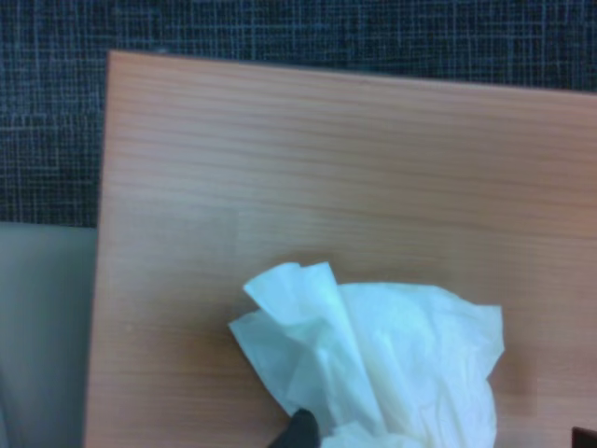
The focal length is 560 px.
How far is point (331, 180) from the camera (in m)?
0.146
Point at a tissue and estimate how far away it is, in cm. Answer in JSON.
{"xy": [392, 365], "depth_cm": 12.0}
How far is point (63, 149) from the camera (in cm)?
60.4
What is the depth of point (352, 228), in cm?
14.7
